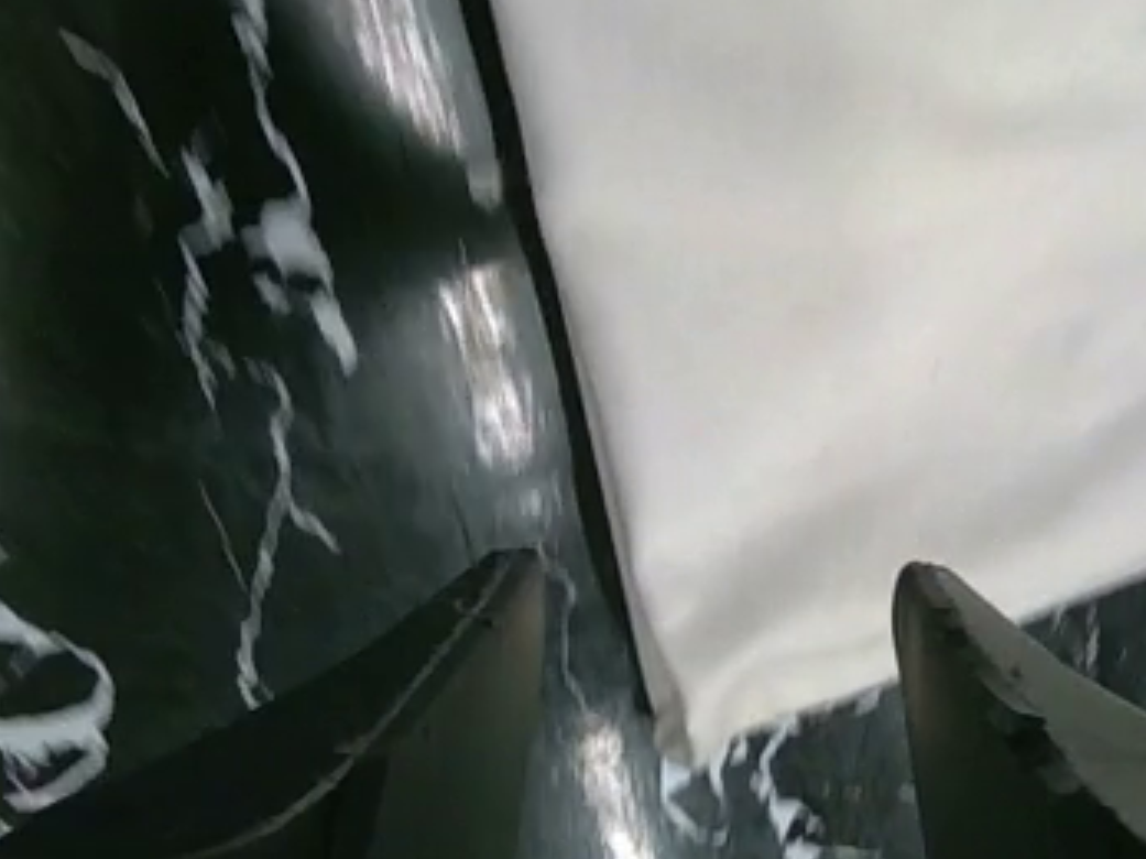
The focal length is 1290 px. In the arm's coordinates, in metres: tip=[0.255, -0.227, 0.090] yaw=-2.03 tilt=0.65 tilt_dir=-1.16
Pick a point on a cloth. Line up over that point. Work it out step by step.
Cloth: at (1071, 37)
Where the gripper would land: (514, 374)
Error right in the image ≈ 0.098 m
Error up in the image ≈ 0.053 m
Image right, in the arm's axes = (cos(yaw), sin(yaw)) = (cos(-2.03), sin(-2.03)) = (-0.443, -0.896)
Image up, in the arm's axes = (-sin(yaw), cos(yaw)) = (0.896, -0.443)
Move = error right * image right + error up * image up = 0.098 * (-0.443, -0.896) + 0.053 * (0.896, -0.443) = (0.004, -0.111) m
Goal = tip + move = (0.255, -0.227) + (0.004, -0.111) = (0.259, -0.338) m
Length of the move = sqrt(0.004^2 + (-0.111)^2) = 0.111 m
Lined up already (within 0.02 m)? 0.111 >= 0.02, so no
